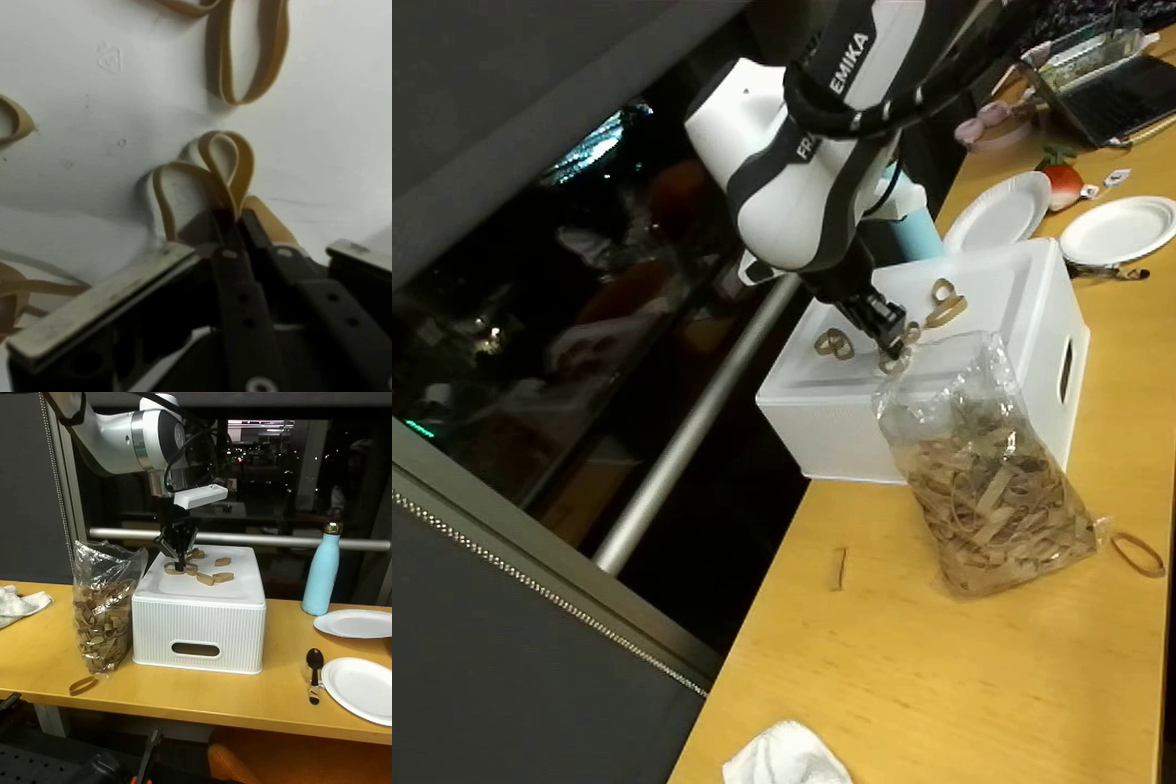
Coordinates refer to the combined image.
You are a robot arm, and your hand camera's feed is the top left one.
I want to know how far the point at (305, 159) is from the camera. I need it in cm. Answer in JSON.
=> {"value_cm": 16.9}
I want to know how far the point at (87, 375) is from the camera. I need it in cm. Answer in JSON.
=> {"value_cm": 8.0}
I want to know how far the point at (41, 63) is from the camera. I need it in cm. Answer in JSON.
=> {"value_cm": 15.6}
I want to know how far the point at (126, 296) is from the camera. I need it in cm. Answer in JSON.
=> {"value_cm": 10.0}
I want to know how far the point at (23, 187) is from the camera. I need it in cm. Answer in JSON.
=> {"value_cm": 16.6}
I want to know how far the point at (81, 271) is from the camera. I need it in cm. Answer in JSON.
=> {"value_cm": 17.6}
